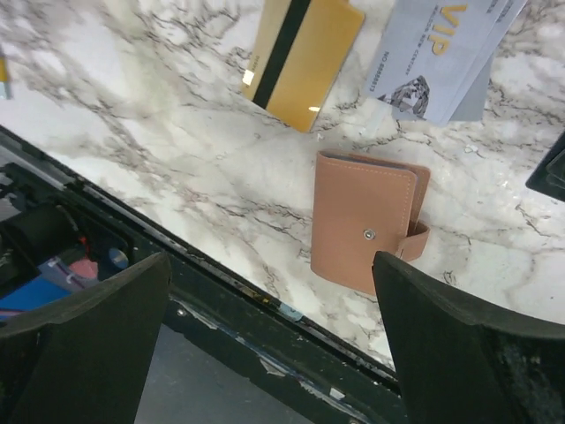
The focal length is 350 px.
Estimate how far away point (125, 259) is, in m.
0.416
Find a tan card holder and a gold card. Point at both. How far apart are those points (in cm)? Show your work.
Tan card holder: at (367, 198), depth ≈ 23.2 cm
Gold card: at (305, 39), depth ≈ 22.8 cm
Offset in the image plane ≈ 11.3 cm
Depth offset = 23.2 − 22.8 = 0.4 cm
Straight-line distance = √(offset in the image plane² + depth offset²) = √(11.3² + 0.4²) = 11.3 cm
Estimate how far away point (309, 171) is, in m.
0.275
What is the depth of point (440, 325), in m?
0.085
